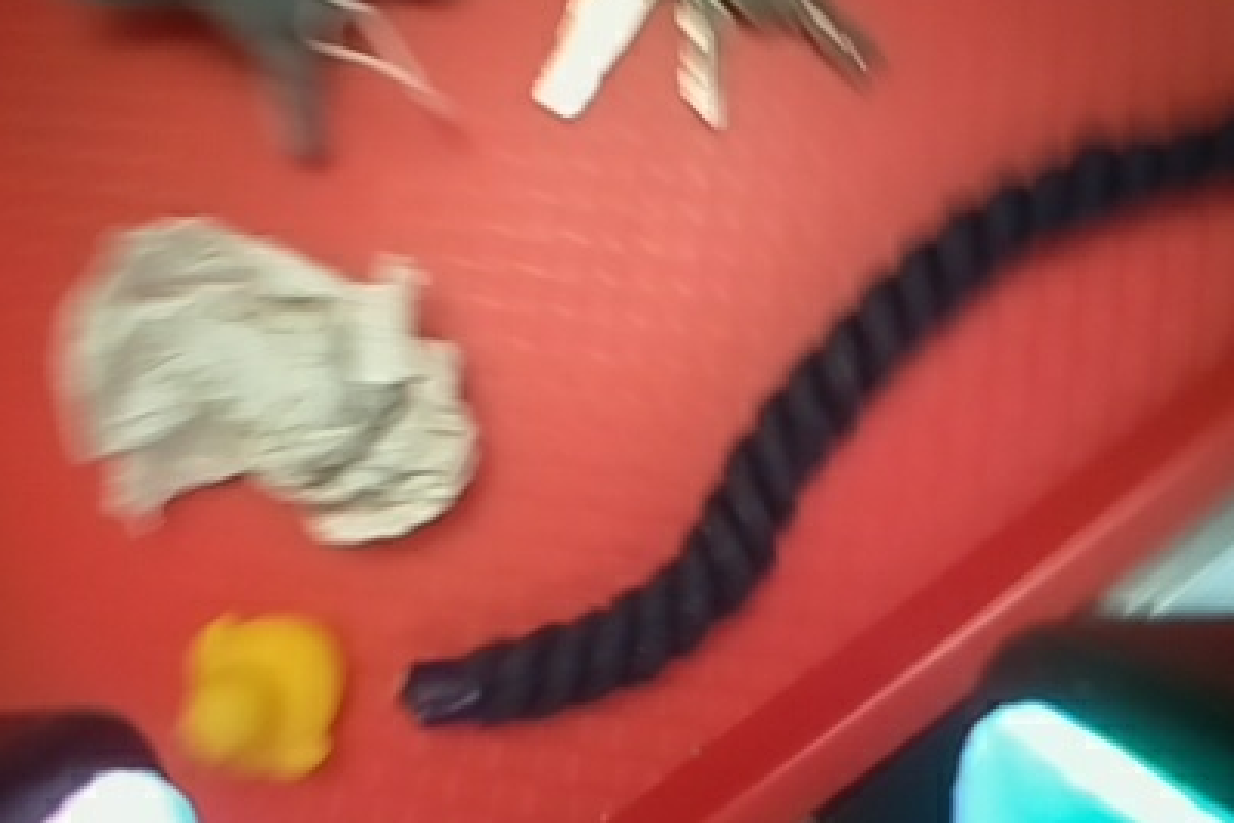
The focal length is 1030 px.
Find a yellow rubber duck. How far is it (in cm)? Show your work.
Position in the image: (264, 676)
Edge pixels: (255, 773), (271, 616)
Size in the image = √((271 - 255)² + (773 - 616)²) = 158 px
Real size ≈ 3.6 cm
Depth = focal length · real size / size in the image = 1030 · 3.6 / 158 = 23.5 cm
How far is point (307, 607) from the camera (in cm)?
23.6
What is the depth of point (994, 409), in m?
0.223
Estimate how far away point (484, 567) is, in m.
0.233
